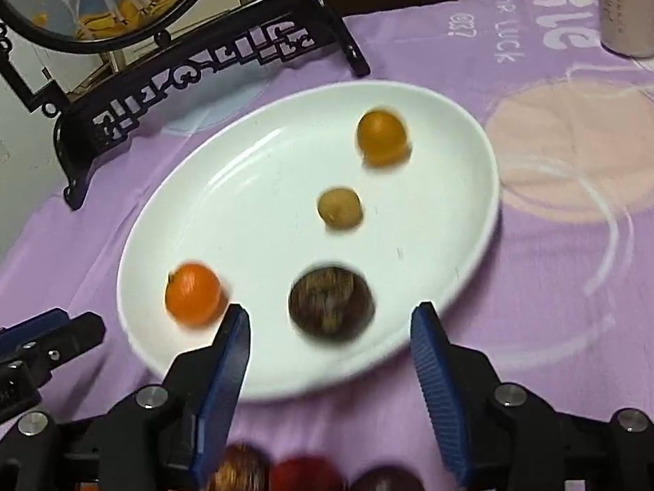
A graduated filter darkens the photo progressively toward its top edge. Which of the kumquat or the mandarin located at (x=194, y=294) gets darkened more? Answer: The kumquat.
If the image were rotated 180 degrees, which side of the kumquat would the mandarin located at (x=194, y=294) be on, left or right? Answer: Right.
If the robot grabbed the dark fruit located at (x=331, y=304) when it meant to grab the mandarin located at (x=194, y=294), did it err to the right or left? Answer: Right.
